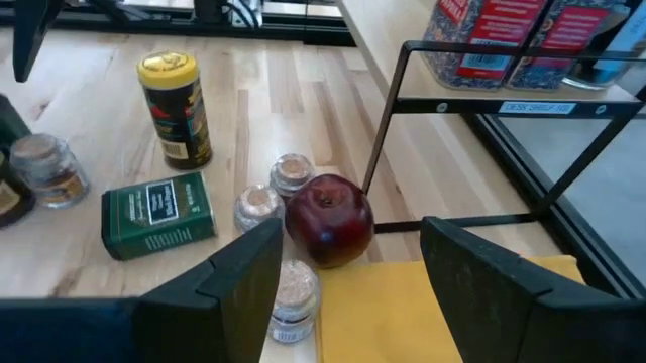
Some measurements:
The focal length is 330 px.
Looking from the gripper camera, is the yellow-lidded jar or the red apple the one farther from the fingertips? Format: JSON
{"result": "yellow-lidded jar"}
Which of the two, the yellow board at (382, 326) or the green tin at (155, 212), is closer to the gripper's fingertips right now? Format: JSON
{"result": "yellow board"}
